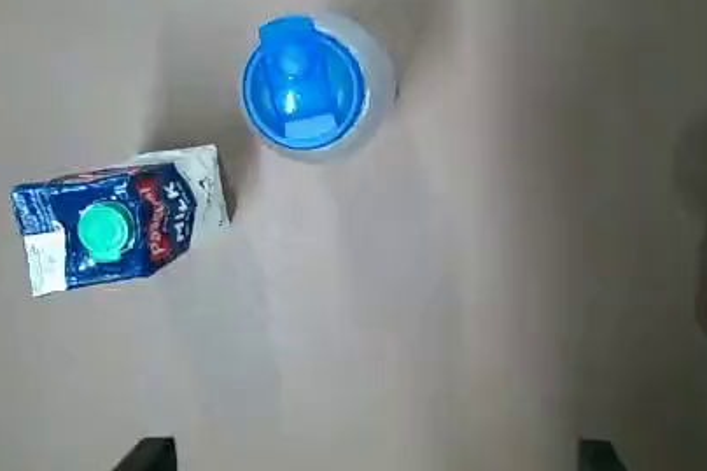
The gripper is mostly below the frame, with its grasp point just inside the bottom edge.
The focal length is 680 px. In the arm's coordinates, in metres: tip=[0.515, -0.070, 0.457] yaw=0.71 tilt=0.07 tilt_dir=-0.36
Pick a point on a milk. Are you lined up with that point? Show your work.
Milk: pixel (118, 228)
Where the gripper would land: (398, 189)
Error right in the image ≈ -0.171 m
Error up in the image ≈ 0.002 m
Image right, in the arm's axes = (cos(yaw), sin(yaw)) = (cos(0.71), sin(0.71)) = (0.758, 0.652)
Image up, in the arm's axes = (-sin(yaw), cos(yaw)) = (-0.652, 0.758)
Move = error right × image right + error up × image up = -0.171 × (0.758, 0.652) + 0.002 × (-0.652, 0.758) = (-0.131, -0.110) m
Target = tip + move = (0.515, -0.070) + (-0.131, -0.110) = (0.384, -0.180) m
Distance to move = √((-0.131)² + (-0.110)²) = 0.171 m
Lined up (within 0.02 m)? 0.171 ≥ 0.02, so no
